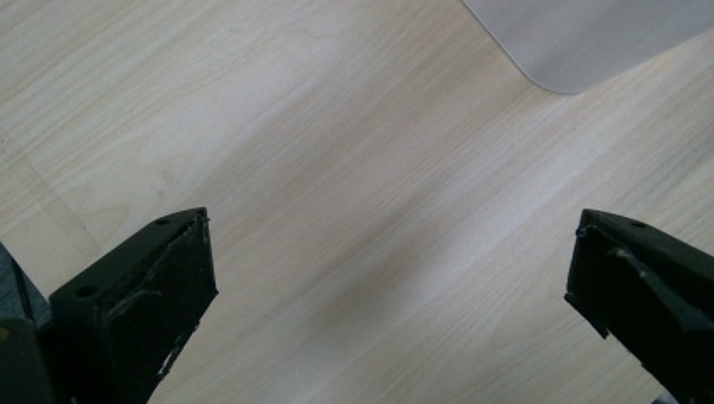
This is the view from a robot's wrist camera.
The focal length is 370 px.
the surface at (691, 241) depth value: 181 mm.
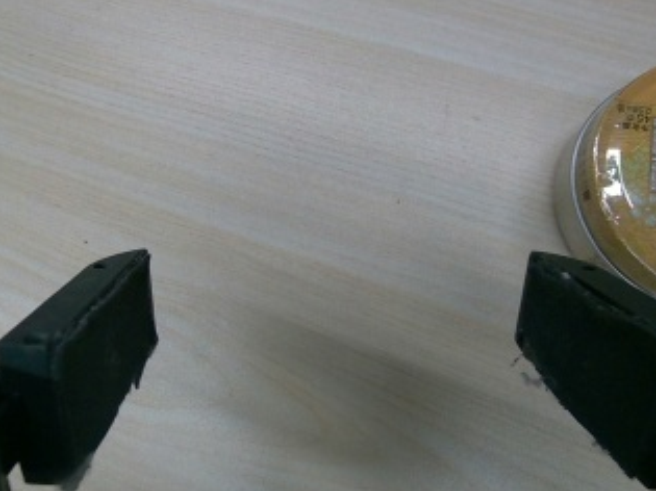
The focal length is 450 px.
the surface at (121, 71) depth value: 164 mm.
